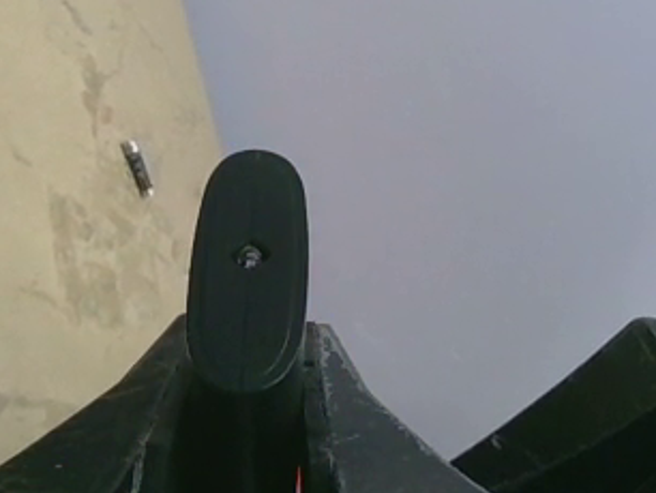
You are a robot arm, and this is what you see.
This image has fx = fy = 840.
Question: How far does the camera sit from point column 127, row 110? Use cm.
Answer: 63.5 cm from the camera.

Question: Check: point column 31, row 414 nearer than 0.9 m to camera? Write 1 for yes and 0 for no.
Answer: 1

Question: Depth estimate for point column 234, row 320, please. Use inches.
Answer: It's 4.0 in away.

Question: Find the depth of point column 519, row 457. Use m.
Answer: 0.204 m.

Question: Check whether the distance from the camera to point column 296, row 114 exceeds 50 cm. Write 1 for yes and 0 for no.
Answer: 1

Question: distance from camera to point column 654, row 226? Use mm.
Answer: Roughly 810 mm from the viewpoint.

